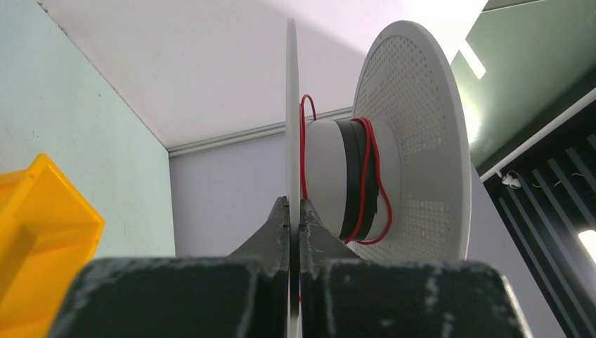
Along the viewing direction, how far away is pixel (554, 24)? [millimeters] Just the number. 1175
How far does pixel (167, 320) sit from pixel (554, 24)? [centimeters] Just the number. 163.6
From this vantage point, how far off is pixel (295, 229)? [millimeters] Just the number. 104
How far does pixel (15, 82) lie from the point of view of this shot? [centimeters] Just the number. 40.1
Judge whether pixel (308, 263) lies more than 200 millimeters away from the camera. no
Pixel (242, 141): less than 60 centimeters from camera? no
